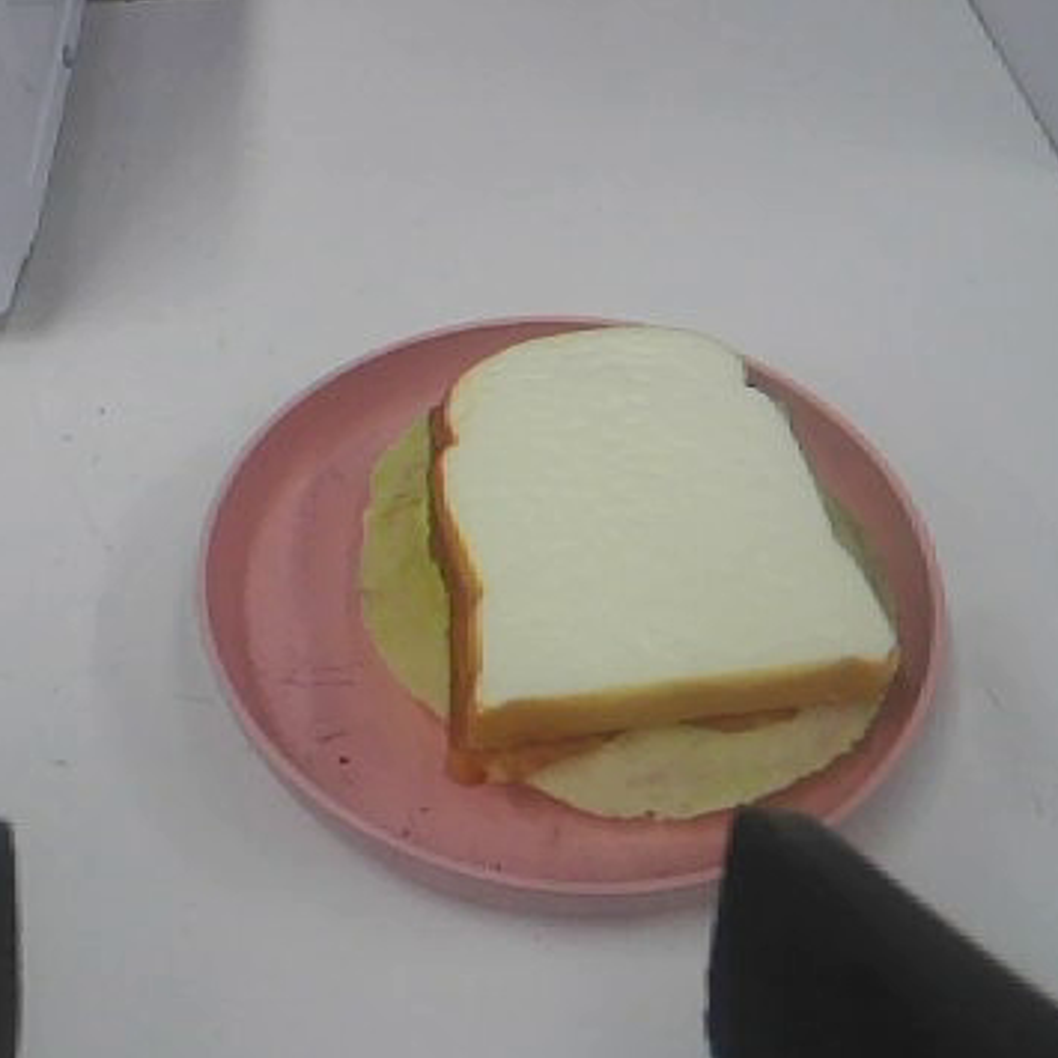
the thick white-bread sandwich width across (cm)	10.7
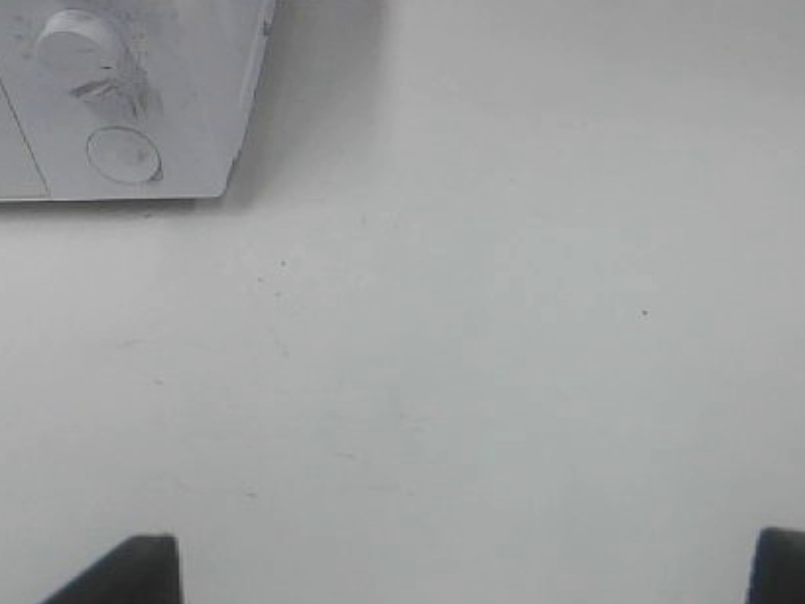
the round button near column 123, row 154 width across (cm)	3.6
